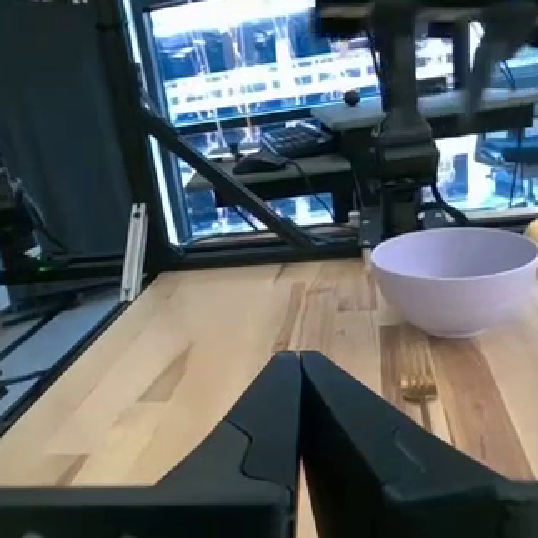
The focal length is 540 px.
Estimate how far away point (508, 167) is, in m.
3.26
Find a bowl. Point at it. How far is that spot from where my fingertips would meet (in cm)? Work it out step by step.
Where the fingertips would meet: at (301, 374), depth ≈ 10.9 cm
Bowl: at (468, 255), depth ≈ 55.7 cm
Ahead = object depth - fingertip depth = 55.7 - 10.9 = 44.8 cm
Right of the fingertips ≈ 21.6 cm
Down from the fingertips ≈ -4.6 cm
Straight-line distance = √(ahead² + right² + down²) = √(44.8² + 21.6² + (-4.6)²) = 49.9 cm
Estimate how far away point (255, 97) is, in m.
3.43
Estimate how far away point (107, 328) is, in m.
0.64
